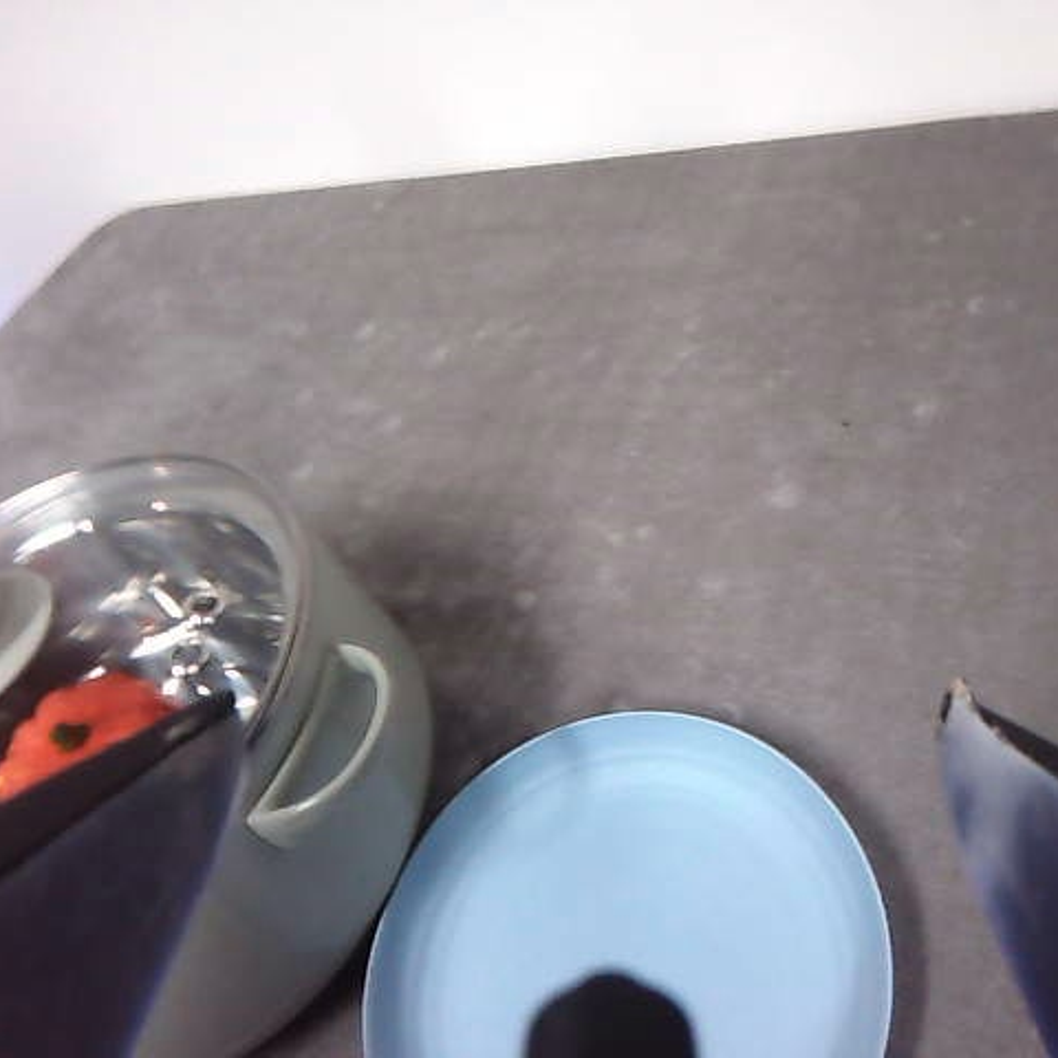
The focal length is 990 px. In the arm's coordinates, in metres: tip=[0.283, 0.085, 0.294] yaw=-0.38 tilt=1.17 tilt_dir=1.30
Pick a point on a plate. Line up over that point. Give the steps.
Plate: at (633, 884)
Where the gripper would land: below the picture
Offset right in the picture ≈ -0.052 m
Offset up in the picture ≈ 0.108 m
Picture right, in the arm's axes = (cos(yaw), sin(yaw)) = (cos(-0.38), sin(-0.38)) = (0.929, -0.371)
Picture up, in the arm's axes = (-sin(yaw), cos(yaw)) = (0.371, 0.929)
Move = offset right × picture right + offset up × picture up = -0.052 × (0.929, -0.371) + 0.108 × (0.371, 0.929) = (-0.008, 0.120) m
Target = tip + move = (0.283, 0.085) + (-0.008, 0.120) = (0.275, 0.205) m
Distance to move = √((-0.008)² + 0.120²) = 0.120 m
Already lined up (within 0.02 m)? 0.120 ≥ 0.02, so no
